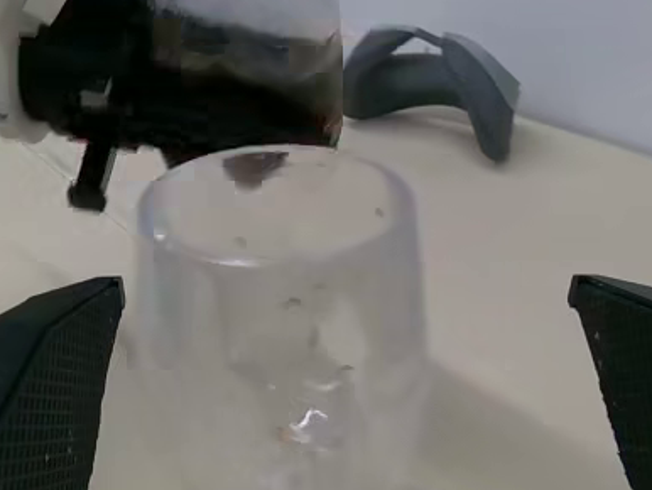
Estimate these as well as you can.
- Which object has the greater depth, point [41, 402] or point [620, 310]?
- Looks like point [620, 310].
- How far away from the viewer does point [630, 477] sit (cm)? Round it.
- Approximately 9 cm.
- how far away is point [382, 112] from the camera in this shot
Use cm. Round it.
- 67 cm.
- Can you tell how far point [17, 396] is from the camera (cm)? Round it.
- Estimated at 6 cm.
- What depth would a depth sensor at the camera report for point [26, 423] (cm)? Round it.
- 7 cm from the camera.
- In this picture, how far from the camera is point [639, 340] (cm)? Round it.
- Around 9 cm.
